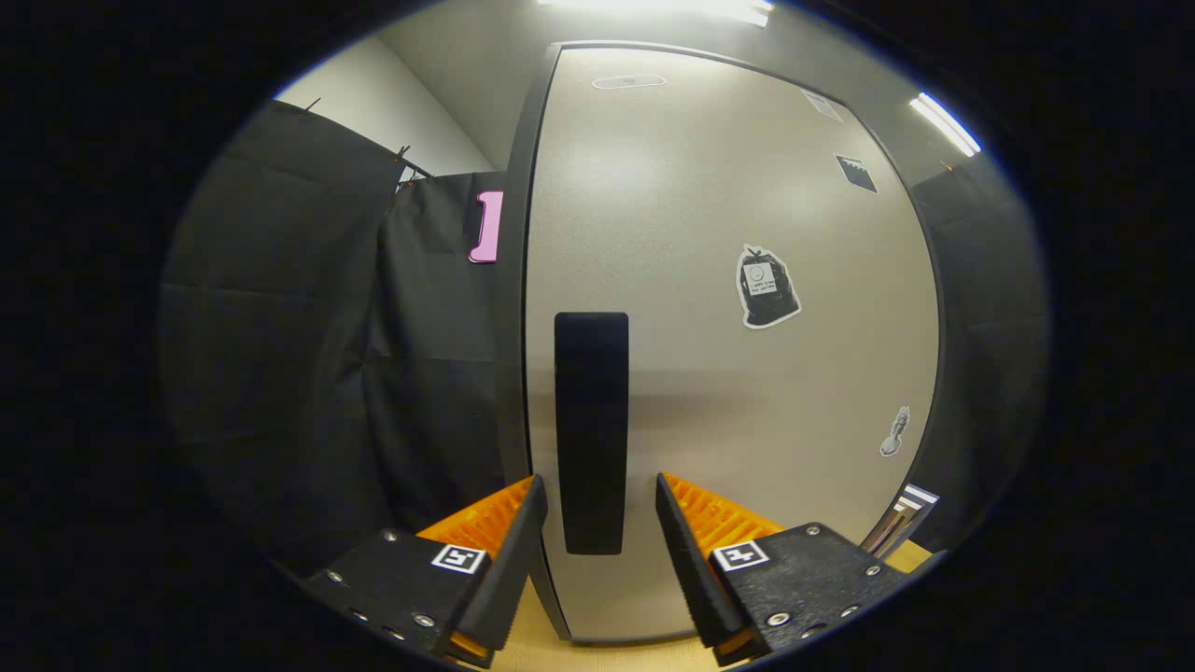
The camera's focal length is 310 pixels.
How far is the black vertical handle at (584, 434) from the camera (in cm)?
14.4
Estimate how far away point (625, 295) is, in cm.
14.7
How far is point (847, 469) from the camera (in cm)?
15.4
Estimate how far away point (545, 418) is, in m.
0.146
